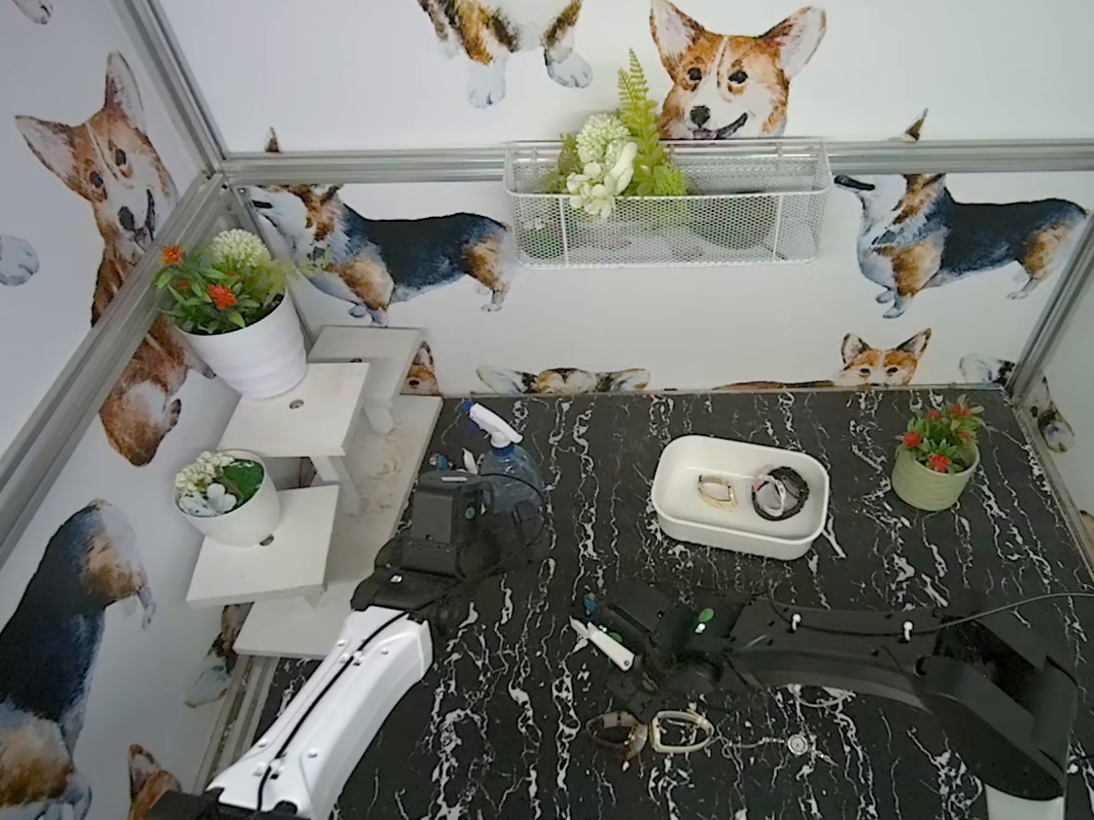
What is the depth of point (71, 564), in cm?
69.6
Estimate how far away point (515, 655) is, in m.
0.949
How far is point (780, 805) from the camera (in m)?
0.824
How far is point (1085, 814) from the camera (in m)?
0.823
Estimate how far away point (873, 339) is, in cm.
121.7
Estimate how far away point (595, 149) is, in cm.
82.3
